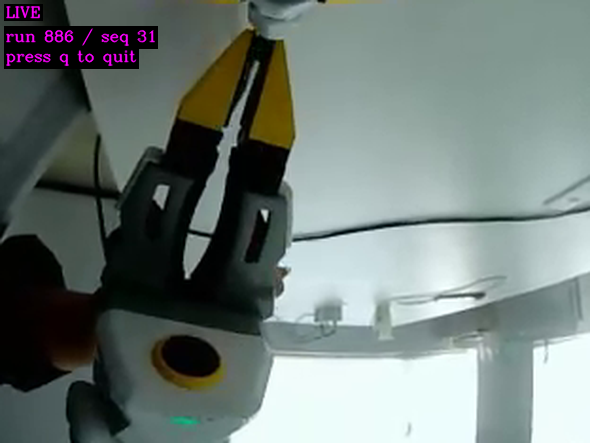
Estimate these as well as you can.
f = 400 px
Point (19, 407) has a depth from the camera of 71.9 in.
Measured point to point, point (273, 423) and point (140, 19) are 100.1 in apart.
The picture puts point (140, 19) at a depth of 9.0 in.
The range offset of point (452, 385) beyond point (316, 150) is 93.1 in.
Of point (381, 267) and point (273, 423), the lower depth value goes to point (381, 267).
